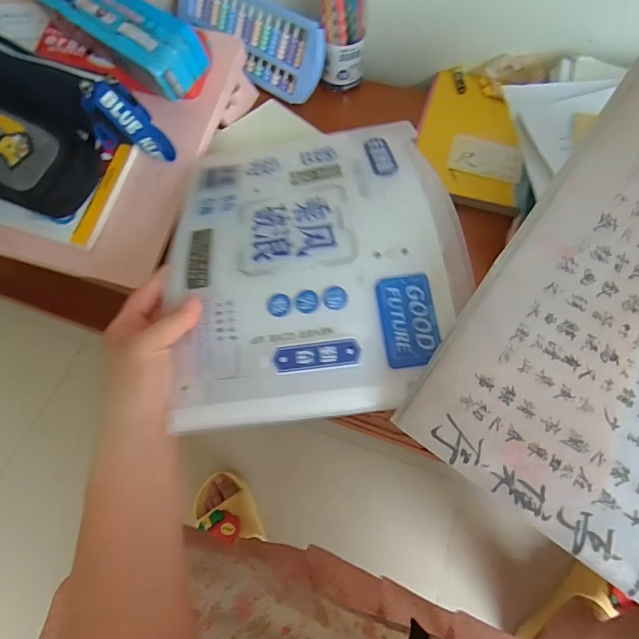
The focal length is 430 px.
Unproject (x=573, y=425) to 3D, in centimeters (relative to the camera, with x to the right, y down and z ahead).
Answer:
(16.0, 6.7, 28.1)

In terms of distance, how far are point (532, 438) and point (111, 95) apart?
0.46 metres

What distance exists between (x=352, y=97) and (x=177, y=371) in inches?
19.21

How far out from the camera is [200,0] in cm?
59.0

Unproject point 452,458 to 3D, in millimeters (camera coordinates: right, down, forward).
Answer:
(87, 91, 289)

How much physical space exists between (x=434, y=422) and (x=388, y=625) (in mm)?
380

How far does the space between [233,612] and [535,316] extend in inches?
12.07

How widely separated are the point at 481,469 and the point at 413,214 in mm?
203

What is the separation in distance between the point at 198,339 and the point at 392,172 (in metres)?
0.23

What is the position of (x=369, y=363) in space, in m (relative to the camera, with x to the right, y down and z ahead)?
(0.037, 0.033, 0.328)

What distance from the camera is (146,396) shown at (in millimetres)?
295

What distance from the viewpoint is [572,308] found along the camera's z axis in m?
0.29

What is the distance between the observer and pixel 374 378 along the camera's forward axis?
12.76 inches

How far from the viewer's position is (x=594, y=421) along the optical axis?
0.28 meters

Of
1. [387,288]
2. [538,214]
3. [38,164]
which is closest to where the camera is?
[538,214]

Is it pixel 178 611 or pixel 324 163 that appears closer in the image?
pixel 178 611

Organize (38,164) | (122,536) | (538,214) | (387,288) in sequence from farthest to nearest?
(38,164)
(387,288)
(538,214)
(122,536)

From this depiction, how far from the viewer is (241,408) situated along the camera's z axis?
12.18 inches

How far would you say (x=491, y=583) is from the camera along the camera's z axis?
28.40 inches

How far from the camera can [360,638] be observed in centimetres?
50.7

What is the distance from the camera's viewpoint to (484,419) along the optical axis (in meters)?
0.29

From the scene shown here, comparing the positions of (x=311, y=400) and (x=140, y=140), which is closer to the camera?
(x=311, y=400)
